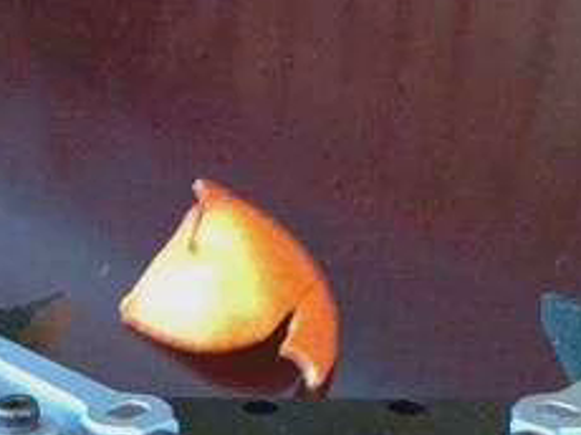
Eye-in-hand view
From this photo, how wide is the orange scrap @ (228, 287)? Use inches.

2.0 in

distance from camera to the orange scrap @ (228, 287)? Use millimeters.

234 mm

